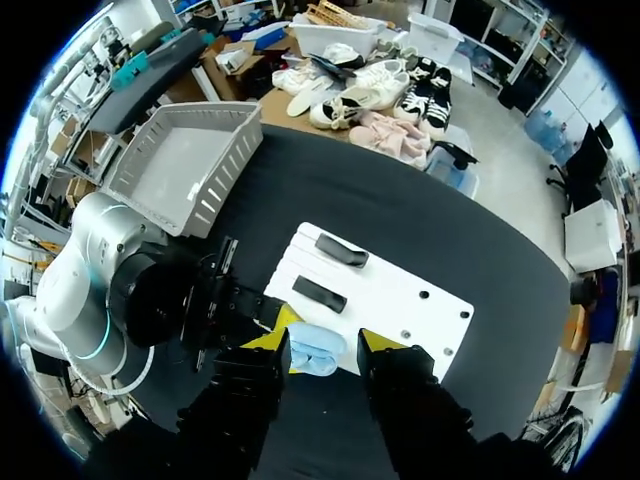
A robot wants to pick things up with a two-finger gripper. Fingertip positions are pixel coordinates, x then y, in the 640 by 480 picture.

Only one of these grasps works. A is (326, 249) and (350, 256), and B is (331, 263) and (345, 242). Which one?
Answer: B

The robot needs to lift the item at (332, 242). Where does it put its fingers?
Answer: [[333, 267], [347, 240]]

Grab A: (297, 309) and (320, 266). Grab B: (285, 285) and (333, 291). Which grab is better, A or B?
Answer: A

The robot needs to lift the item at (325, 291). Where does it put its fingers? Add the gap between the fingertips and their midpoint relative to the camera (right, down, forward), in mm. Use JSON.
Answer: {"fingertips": [[305, 305], [335, 283]], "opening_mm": 49, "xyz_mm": [-5, 56, 269]}

